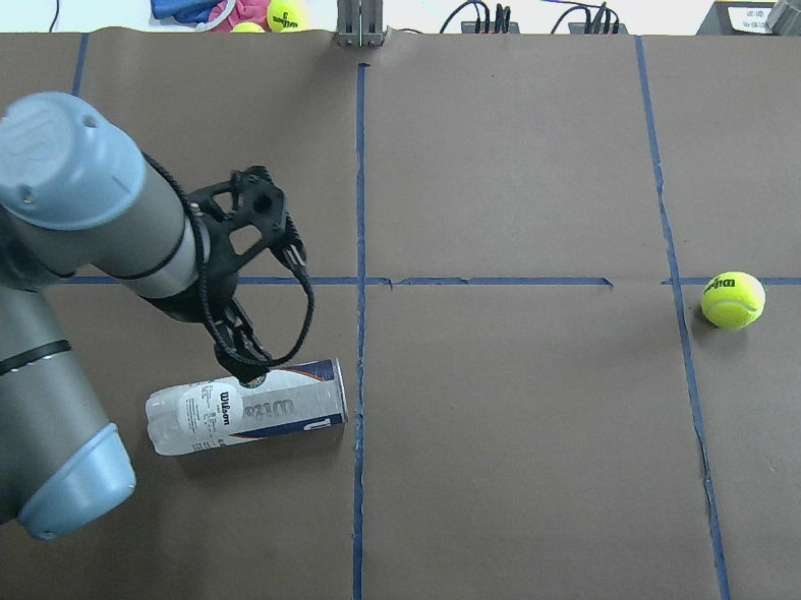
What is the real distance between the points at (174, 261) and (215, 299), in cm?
7.3
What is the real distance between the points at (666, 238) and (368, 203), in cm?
38.9
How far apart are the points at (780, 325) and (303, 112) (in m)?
0.681
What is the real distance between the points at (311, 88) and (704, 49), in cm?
57.2
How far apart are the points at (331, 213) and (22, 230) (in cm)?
54.7
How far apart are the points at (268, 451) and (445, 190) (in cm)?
41.4
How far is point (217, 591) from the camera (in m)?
0.763
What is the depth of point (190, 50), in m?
1.026
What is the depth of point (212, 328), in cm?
59.5
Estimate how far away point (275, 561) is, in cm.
77.4
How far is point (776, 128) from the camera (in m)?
0.983
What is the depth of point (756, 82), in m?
1.019
